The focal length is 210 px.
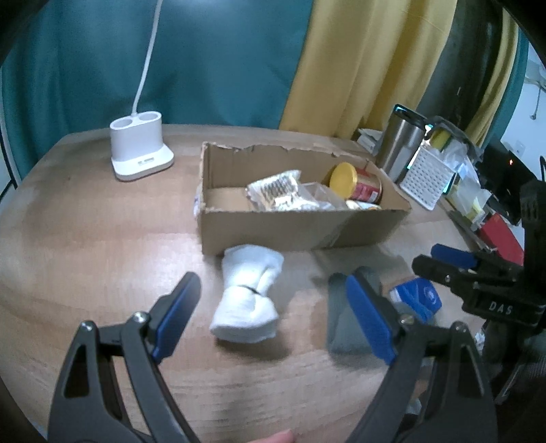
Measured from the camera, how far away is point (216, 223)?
0.531ft

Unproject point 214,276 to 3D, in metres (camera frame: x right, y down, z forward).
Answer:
(-0.056, 0.052, 0.188)

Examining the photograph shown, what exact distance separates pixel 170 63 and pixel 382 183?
46.6 cm

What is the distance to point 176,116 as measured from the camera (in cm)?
40.6

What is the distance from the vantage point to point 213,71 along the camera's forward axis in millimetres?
346

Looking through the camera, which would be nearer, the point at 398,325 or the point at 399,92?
the point at 398,325

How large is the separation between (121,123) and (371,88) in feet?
2.036

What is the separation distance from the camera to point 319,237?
0.215m

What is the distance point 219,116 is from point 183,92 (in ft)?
0.354

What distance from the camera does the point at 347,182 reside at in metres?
0.272

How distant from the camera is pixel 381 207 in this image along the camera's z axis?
28.6cm

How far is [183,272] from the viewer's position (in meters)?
0.183

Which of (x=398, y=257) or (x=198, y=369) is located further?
(x=398, y=257)

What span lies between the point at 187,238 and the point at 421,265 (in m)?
0.229

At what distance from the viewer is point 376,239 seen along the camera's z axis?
0.257 metres

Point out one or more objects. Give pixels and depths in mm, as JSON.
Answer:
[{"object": "steel tumbler", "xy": [399, 143], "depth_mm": 361}, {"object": "torn cardboard box", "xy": [293, 232], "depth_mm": 195}, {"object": "blue tissue pack", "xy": [416, 298], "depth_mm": 189}, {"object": "rolled white sock", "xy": [248, 300], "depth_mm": 150}, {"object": "yellow lid", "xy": [355, 182], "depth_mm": 259}]

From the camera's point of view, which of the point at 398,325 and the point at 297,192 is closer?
the point at 398,325

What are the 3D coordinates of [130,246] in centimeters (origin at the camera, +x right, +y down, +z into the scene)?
(-15.2, 2.7, 18.5)
